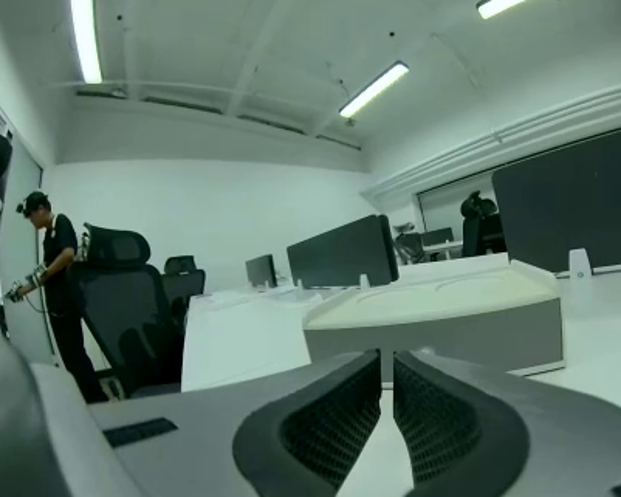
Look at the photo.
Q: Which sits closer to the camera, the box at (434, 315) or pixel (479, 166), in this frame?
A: The box at (434, 315)
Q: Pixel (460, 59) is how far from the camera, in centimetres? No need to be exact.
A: 204 centimetres
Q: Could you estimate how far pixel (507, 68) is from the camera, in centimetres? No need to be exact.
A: 190 centimetres
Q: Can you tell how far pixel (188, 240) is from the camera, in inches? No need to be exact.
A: 124 inches
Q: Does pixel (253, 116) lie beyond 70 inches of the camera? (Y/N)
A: Y
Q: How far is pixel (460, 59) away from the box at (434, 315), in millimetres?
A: 3557 millimetres
